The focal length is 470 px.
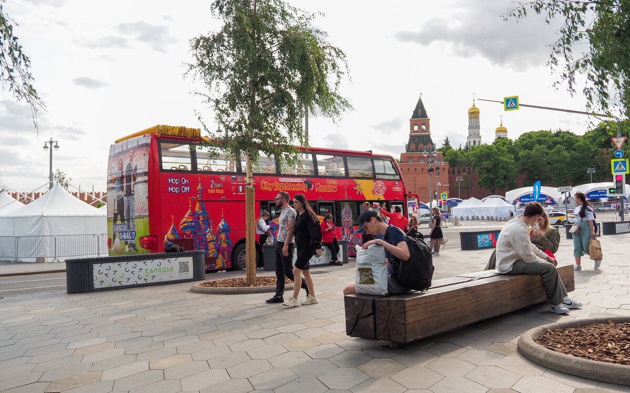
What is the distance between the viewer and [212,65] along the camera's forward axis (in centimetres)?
931

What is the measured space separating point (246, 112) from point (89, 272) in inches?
193

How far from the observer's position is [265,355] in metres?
4.75

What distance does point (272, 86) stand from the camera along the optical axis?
30.7ft

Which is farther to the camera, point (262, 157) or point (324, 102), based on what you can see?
point (262, 157)

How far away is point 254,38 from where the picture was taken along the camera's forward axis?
29.8 feet

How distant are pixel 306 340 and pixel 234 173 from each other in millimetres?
8717

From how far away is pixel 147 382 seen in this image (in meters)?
4.09

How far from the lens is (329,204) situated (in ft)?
51.2

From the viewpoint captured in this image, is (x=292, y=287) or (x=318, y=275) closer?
(x=292, y=287)

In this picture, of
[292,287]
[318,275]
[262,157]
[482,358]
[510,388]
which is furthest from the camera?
[262,157]

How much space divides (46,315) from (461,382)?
6851 mm

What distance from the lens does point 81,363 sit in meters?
4.75

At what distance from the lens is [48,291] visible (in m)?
11.1

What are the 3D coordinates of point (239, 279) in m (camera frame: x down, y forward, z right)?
(1.78, 10.07, -1.62)

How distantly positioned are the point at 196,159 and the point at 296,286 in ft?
21.3

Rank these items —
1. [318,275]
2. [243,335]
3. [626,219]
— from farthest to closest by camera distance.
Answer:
[626,219] → [318,275] → [243,335]

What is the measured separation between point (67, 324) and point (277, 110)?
17.5ft

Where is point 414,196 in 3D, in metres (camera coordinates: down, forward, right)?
(-0.01, 19.30, 4.08)

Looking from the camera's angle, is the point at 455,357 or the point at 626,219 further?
the point at 626,219

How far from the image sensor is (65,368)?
461cm

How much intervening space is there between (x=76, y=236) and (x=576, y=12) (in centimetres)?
2029

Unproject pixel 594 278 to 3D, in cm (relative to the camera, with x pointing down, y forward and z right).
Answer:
(157, 900, 534)
